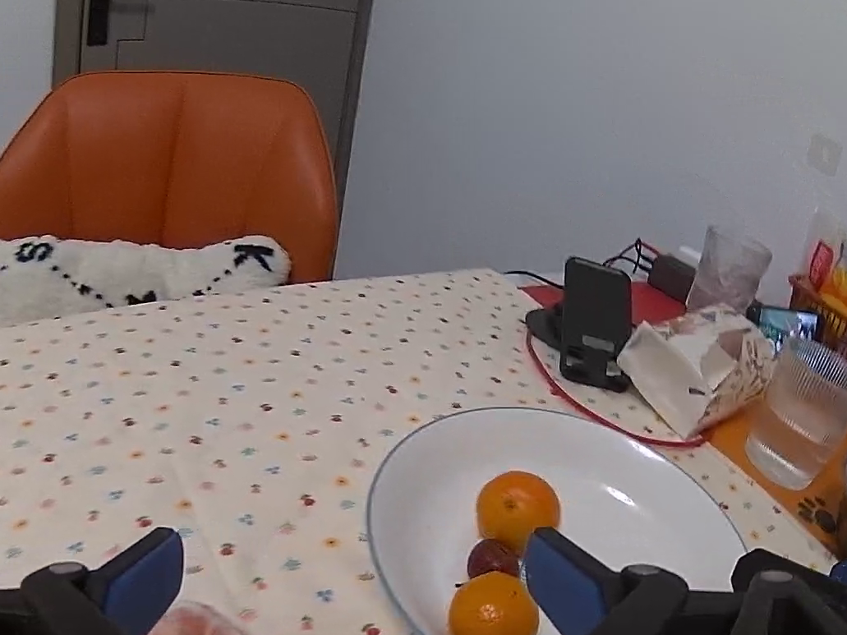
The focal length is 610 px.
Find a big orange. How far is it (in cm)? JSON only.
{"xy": [516, 503], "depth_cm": 29.9}
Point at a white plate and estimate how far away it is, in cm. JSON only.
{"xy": [630, 508], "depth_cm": 33.3}
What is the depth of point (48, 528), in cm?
28.0
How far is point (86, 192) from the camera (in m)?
0.734
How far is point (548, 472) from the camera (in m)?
0.350
